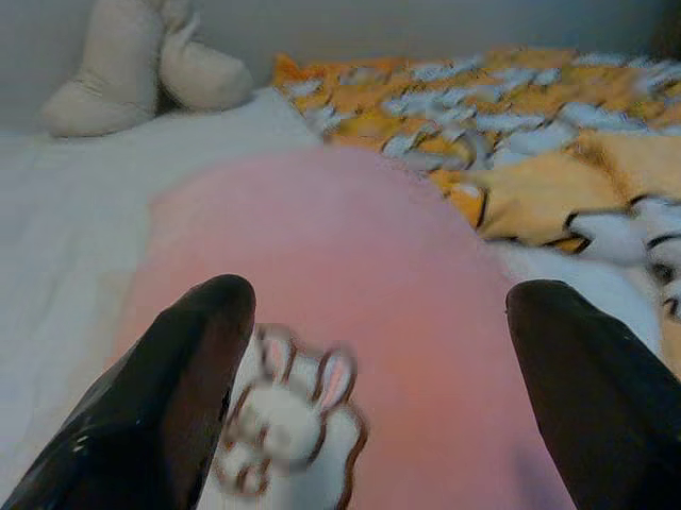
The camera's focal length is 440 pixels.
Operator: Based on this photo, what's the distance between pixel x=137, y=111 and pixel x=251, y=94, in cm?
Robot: Somewhere around 27.1 cm.
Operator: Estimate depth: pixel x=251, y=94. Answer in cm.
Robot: About 109.7 cm.
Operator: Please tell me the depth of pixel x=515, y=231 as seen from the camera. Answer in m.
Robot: Approximately 0.446 m.
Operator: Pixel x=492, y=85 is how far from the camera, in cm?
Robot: I'd estimate 95.1 cm.
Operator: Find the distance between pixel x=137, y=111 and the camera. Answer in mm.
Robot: It's about 1007 mm away.
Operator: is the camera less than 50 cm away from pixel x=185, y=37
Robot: No.
